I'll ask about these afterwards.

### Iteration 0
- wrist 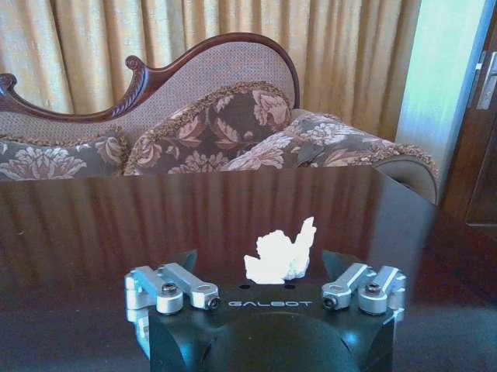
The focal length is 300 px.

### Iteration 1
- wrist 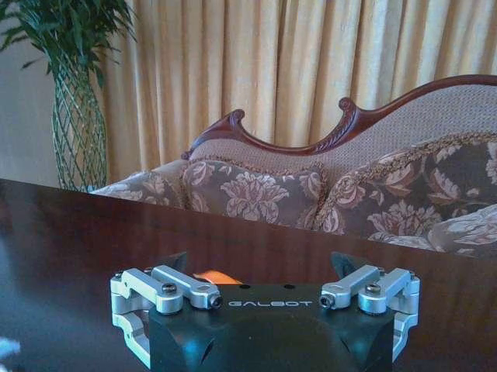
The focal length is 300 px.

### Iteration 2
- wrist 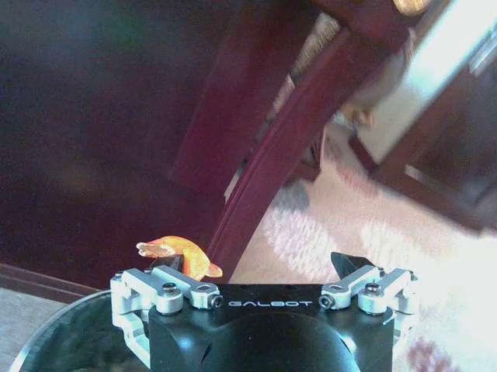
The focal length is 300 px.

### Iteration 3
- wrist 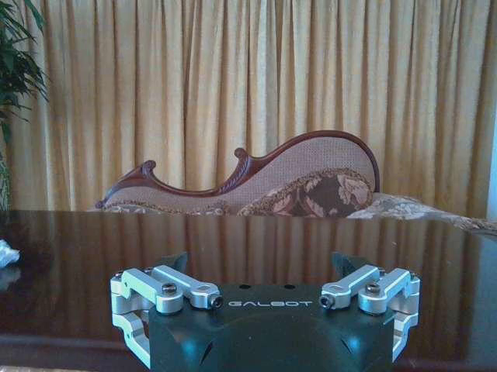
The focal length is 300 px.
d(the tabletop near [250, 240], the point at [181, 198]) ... 4.6 feet
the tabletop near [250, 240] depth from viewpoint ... 1.5 feet
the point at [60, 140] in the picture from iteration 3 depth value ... 8.0 feet
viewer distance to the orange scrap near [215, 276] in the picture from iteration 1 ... 1.0 feet
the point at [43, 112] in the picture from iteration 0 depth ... 4.7 feet
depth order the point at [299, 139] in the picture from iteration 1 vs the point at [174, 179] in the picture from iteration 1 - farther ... the point at [299, 139] in the picture from iteration 1
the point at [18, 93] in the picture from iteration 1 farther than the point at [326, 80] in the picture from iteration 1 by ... 1.1 feet
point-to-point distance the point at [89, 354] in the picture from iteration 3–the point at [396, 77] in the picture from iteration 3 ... 8.3 feet
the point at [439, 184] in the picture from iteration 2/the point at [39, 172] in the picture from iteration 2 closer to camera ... the point at [39, 172] in the picture from iteration 2
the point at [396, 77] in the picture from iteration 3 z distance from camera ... 7.3 feet
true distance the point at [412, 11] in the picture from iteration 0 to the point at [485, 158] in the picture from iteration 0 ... 4.1 feet
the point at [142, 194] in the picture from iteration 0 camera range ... 1.2 feet
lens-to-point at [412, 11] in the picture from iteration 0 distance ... 6.8 feet
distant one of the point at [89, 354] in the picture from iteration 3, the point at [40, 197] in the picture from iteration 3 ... the point at [40, 197] in the picture from iteration 3
